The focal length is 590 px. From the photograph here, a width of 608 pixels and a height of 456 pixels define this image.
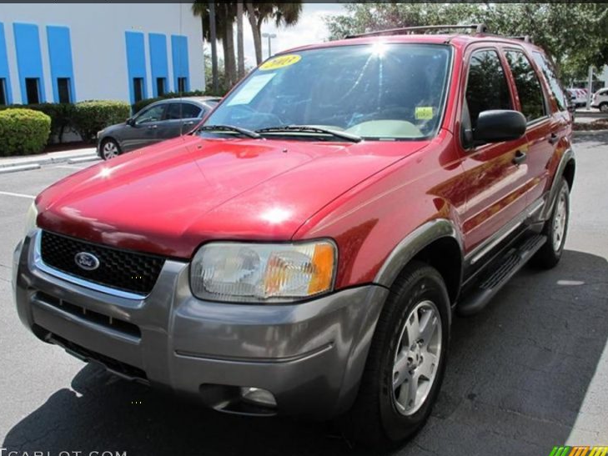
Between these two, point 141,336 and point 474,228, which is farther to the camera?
point 474,228

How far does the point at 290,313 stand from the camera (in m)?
2.11

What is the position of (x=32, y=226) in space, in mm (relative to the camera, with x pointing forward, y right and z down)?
(2795, -1291, -8)

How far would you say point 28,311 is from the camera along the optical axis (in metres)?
2.69

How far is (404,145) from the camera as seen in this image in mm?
2994

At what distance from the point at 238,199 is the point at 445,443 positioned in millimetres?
1560

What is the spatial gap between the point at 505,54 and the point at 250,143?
215 cm

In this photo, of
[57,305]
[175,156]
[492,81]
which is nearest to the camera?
[57,305]

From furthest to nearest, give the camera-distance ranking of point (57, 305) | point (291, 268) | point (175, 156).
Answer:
point (175, 156) > point (57, 305) > point (291, 268)

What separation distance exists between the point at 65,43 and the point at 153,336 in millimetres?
21396

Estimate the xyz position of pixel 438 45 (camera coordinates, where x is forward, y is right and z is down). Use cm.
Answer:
(361, 82, -111)

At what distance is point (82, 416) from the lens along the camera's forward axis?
306 centimetres

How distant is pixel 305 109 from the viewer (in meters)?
3.55

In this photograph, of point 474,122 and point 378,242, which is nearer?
point 378,242

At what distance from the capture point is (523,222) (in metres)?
4.39

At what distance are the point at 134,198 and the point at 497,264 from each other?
8.38 feet

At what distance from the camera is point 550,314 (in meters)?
4.41

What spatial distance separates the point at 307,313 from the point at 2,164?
538 inches

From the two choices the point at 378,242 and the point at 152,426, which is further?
the point at 152,426

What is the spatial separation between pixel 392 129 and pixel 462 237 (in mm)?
683

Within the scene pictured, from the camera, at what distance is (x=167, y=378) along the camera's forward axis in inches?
88.2

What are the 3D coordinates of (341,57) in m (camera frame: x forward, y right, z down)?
(3.75, 0.24, -1.08)

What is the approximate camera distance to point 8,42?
62.5 feet
